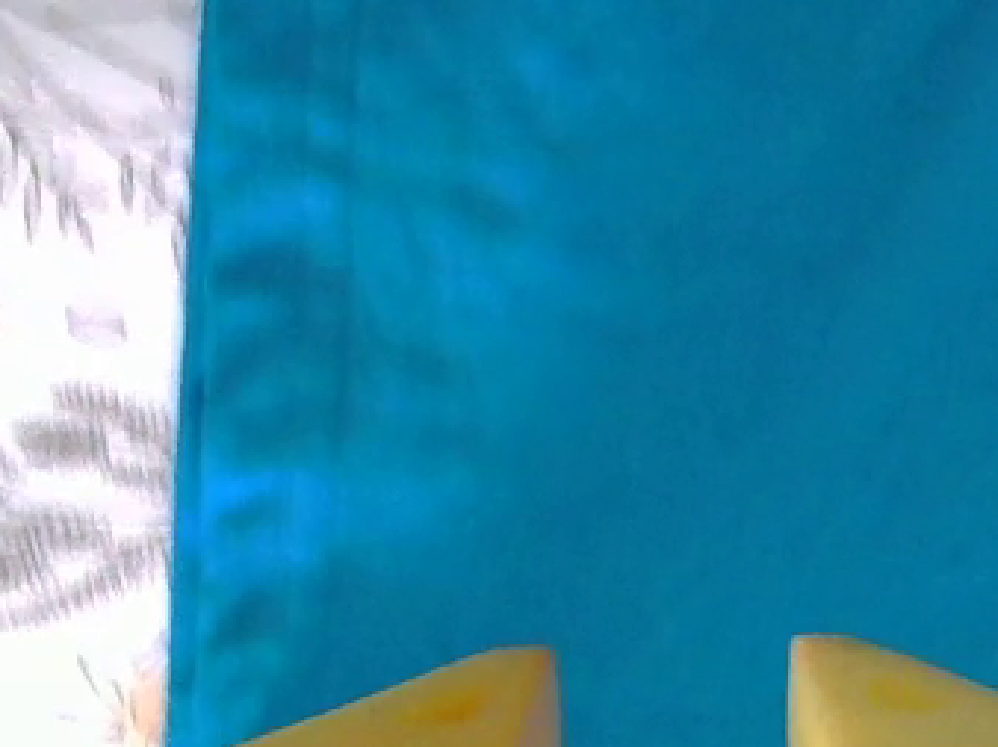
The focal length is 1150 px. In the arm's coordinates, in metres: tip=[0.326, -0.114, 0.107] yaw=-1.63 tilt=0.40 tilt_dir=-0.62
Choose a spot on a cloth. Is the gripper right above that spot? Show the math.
Cloth: pixel (940, 134)
Where the gripper would land: (542, 434)
Error right in the picture ~ 0.065 m
Error up in the picture ~ 0.047 m
Picture right, in the arm's axes = (cos(yaw), sin(yaw)) = (cos(-1.63), sin(-1.63)) = (-0.059, -0.998)
Picture up, in the arm's axes = (-sin(yaw), cos(yaw)) = (0.998, -0.059)
Move = error right * picture right + error up * picture up = 0.065 * (-0.059, -0.998) + 0.047 * (0.998, -0.059) = (0.043, -0.068) m
New position = tip + move = (0.326, -0.114) + (0.043, -0.068) = (0.369, -0.182) m
Distance to move = sqrt(0.043**2 + (-0.068)**2) = 0.080 m
Lined up (within 0.02 m)? 0.080 >= 0.02, so no
